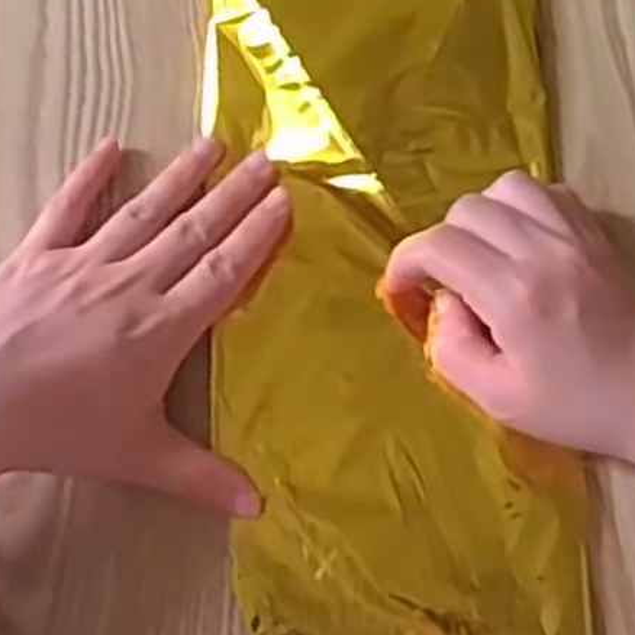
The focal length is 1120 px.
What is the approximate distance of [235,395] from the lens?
42.2 centimetres

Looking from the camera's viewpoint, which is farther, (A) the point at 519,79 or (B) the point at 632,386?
(A) the point at 519,79

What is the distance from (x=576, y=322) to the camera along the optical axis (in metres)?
0.38

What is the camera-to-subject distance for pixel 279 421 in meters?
0.42

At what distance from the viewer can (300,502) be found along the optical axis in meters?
0.41

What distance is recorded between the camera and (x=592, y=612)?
40.7 centimetres

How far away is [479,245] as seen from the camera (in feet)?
1.28

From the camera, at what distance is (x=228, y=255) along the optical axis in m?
0.42

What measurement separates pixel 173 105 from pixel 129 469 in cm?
15.0

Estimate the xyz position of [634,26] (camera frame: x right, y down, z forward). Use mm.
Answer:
(131, -121, 460)

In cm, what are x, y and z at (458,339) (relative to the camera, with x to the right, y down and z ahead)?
(5.1, 0.8, 40.6)

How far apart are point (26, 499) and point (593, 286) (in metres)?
0.22

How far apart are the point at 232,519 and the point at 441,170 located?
158 mm

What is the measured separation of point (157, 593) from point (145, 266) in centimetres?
11.9

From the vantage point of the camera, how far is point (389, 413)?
420 mm

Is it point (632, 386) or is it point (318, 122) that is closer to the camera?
point (632, 386)

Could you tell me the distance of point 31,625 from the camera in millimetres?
402

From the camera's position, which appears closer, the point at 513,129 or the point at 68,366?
the point at 68,366

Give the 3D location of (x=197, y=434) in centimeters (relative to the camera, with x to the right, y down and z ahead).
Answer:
(-4.5, 4.4, 42.1)

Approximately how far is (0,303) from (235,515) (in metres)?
0.11

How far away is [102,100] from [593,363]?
0.22 m
